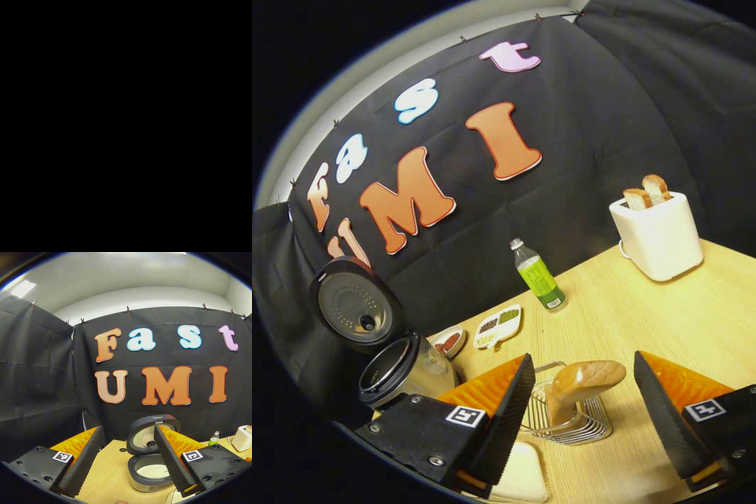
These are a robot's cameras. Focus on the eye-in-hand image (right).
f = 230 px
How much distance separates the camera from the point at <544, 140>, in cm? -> Maybe 61.4 centimetres.
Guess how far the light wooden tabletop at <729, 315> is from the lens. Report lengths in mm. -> Estimated at 167 millimetres.
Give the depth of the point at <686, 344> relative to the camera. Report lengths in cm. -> It's roughly 18.9 centimetres from the lens.
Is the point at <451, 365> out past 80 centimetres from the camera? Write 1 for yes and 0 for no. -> 0
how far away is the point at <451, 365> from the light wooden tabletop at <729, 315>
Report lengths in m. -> approx 0.546 metres
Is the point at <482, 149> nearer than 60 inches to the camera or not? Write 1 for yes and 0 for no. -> 1
